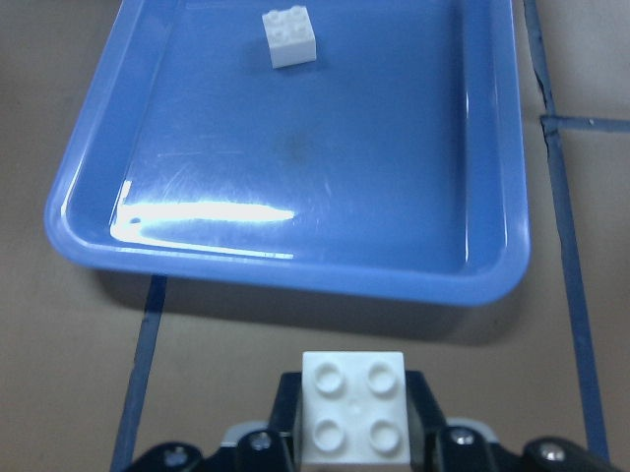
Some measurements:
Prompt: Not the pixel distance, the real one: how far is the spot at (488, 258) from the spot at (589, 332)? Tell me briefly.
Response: Around 7.0 centimetres.

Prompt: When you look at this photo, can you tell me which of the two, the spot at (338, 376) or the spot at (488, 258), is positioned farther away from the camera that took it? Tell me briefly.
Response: Farther: the spot at (488, 258)

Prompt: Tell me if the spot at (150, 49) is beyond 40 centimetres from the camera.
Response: No.

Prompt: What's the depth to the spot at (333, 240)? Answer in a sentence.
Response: That's 27.6 centimetres.

